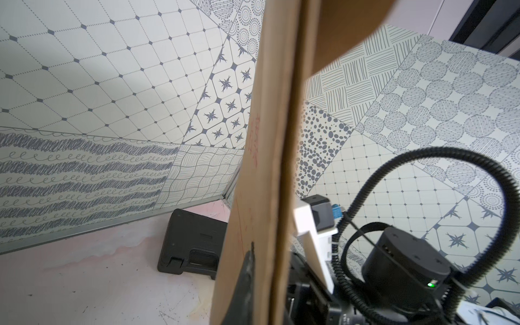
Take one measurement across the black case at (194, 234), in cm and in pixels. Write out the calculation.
Physical size ~ 17.7 cm
Edges: (186, 271), (199, 214)
Apparent size = sqrt((199 - 186)**2 + (271 - 214)**2) = 58 px
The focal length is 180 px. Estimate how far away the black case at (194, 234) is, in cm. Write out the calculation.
Depth = focal length * physical size / apparent size = 180 * 17.7 / 58 = 54.9 cm
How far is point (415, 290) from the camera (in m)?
0.169
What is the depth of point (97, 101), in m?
0.378
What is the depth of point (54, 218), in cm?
44.6
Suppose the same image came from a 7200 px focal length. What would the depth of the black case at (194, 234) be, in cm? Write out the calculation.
Depth = focal length * physical size / apparent size = 7200 * 17.7 / 58 = 2197.2 cm
